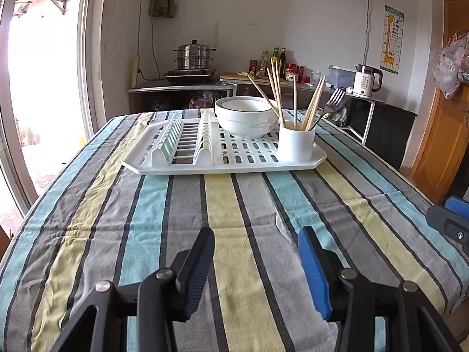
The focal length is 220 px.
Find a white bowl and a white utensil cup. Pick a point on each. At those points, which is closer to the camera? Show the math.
White bowl: pixel (247, 117), depth ≈ 42.2 cm
White utensil cup: pixel (294, 144), depth ≈ 37.8 cm
Compare the depths: 37.8 < 42.2
Closer: white utensil cup
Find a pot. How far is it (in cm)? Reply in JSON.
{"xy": [192, 55], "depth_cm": 127.5}
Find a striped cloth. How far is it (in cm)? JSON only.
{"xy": [103, 222], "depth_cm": 23.0}
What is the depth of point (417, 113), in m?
1.609
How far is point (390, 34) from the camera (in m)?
1.409
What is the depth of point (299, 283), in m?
0.193
